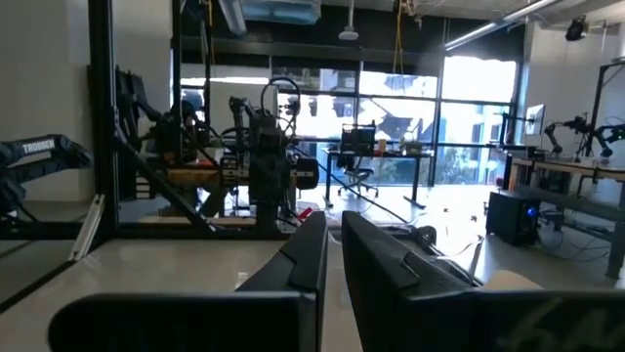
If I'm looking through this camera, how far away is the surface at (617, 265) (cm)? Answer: 254.7 cm
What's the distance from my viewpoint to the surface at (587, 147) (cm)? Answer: 306.5 cm
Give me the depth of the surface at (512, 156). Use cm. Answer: 364.0 cm
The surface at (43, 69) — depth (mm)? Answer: 3162 mm
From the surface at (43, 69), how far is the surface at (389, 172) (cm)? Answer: 416.8 cm
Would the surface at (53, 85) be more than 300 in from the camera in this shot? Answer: no
